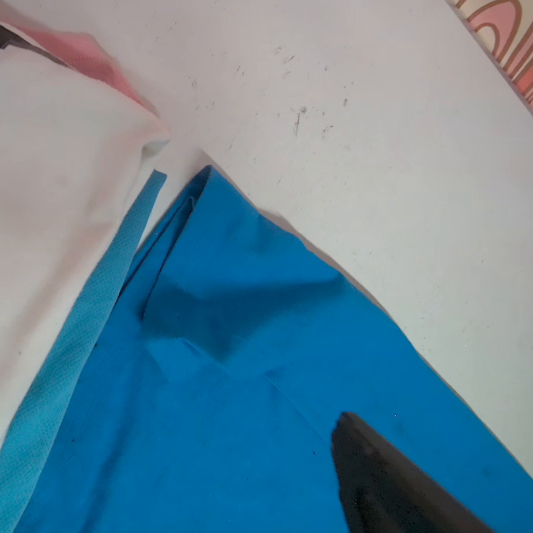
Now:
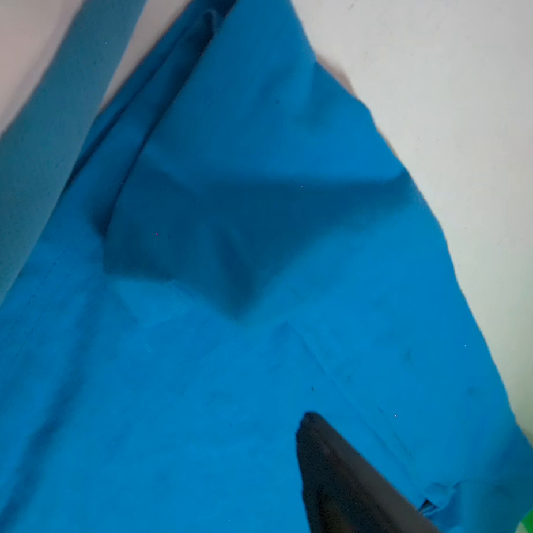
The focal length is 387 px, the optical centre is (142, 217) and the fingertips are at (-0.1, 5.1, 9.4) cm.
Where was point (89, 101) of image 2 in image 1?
[130, 249]
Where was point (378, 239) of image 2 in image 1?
[324, 320]
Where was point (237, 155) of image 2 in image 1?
[218, 271]
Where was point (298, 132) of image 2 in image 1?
[252, 255]
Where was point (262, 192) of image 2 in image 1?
[237, 292]
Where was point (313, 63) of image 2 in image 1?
[257, 215]
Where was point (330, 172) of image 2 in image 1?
[282, 277]
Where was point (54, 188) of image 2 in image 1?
[115, 294]
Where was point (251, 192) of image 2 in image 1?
[230, 293]
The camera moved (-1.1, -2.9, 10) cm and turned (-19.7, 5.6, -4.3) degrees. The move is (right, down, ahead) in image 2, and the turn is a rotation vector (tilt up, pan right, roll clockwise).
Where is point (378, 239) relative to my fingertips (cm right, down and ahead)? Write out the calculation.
Same point in image 1: (324, 320)
Lens distortion: small
Corrected for the turn = (324, 320) rotated by (19.7, -5.6, 4.3) degrees = (271, 194)
Parallax in x = 271 - 378 = -107 px
Pixels from centre = 271 - 142 = 129 px
Depth = (focal length * move right - pixels from centre * move ahead) / parallax = (387 * (-1.1) - 129 * 10) / (-107) = (-425.7 - 1290) / (-107) = -1715.7 / (-107) = 16.0 cm
Right of the camera = (x - centre x) * depth / focal length = (378 - 142) * 16.0 / 387 = 9.8 cm
Down from the camera = (y - centre y) * depth / focal length = (239 - 217) * 16.0 / 387 = 0.9 cm
Offset = (right, down, depth) - fingertips = (9.8, 0.9, 16.0) - (-0.1, 5.1, 9.4) = (9.9, -4.2, 6.6) cm
Between the fingers? no
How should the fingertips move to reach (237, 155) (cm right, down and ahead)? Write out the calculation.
Same point in image 1: (218, 271)
Lens distortion: small
Corrected for the turn = (218, 271) rotated by (19.7, -5.6, 4.3) degrees = (180, 141)
Parallax in x = 180 - 237 = -57 px
Pixels from centre = 180 - 142 = 38 px
Depth = (focal length * move right - pixels from centre * move ahead) / parallax = (387 * (-1.1) - 38 * 10) / (-57) = (-425.7 - 380) / (-57) = -805.7 / (-57) = 14.1 cm
Right of the camera: about 3.5 cm
Down from the camera: about -2.1 cm
Offset = (right, down, depth) - fingertips = (3.5, -2.1, 14.1) - (-0.1, 5.1, 9.4) = (3.6, -7.2, 4.7) cm
Between the fingers? no
